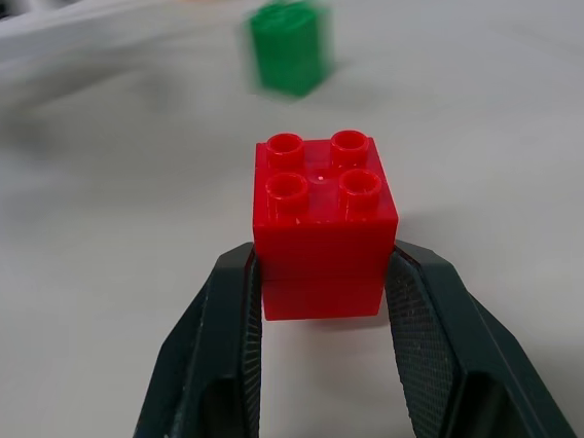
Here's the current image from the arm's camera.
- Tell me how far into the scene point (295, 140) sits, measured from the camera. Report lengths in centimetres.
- Looks like 10cm.
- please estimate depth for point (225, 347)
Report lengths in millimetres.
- Roughly 62mm.
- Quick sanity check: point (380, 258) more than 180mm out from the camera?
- no
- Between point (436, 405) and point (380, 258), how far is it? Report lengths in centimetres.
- Around 3cm, point to point.
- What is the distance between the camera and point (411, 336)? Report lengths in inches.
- 3in.
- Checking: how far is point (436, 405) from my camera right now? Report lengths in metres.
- Estimated at 0.07m.
